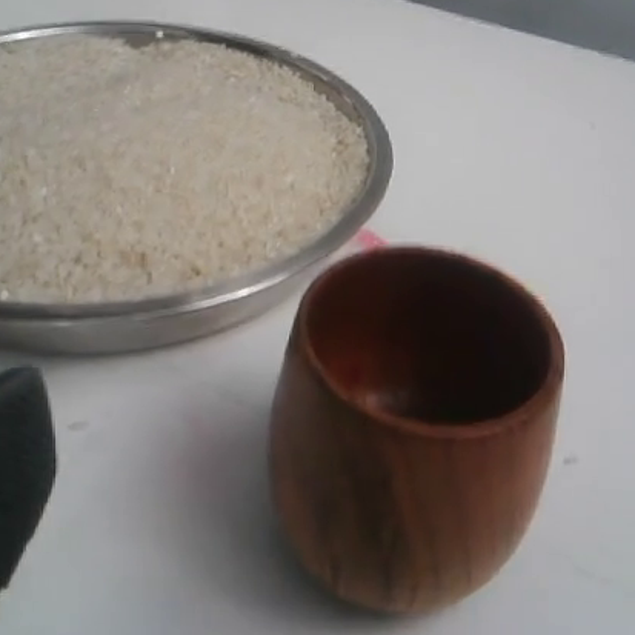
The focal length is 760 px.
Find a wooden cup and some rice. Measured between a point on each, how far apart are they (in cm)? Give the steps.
Wooden cup: pixel (415, 320), depth: about 22.4 cm
Rice: pixel (69, 166), depth: about 28.0 cm
Gap across the image: about 13.3 cm
Depth gap = 28.0 - 22.4 = 5.6 cm
Total distance = sqrt(gap across the image^2 + depth gap^2) = sqrt(13.3^2 + 5.6^2) = 14.4 cm
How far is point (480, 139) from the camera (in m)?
0.430
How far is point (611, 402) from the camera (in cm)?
28.2
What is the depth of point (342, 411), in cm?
16.6
